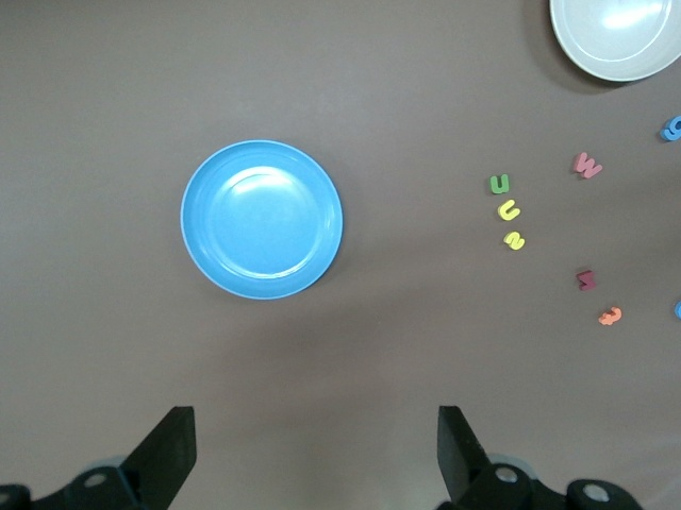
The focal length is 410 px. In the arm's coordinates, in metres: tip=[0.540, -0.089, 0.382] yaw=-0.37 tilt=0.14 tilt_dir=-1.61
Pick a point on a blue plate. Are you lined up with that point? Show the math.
Blue plate: at (261, 217)
Where the gripper would land: (321, 244)
Gap right in the picture ≈ -0.076 m
Gap up in the picture ≈ 0.037 m
Picture right, in the arm's axes = (cos(yaw), sin(yaw)) = (cos(-0.37), sin(-0.37)) = (0.932, -0.362)
Picture up, in the arm's axes = (-sin(yaw), cos(yaw)) = (0.362, 0.932)
Move = gap right × picture right + gap up × picture up = -0.076 × (0.932, -0.362) + 0.037 × (0.362, 0.932) = (-0.057, 0.062) m
New position = tip + move = (0.540, -0.089) + (-0.057, 0.062) = (0.483, -0.027) m
Distance to move = √((-0.057)² + 0.062²) = 0.084 m
Lined up (within 0.02 m)? 0.084 ≥ 0.02, so no
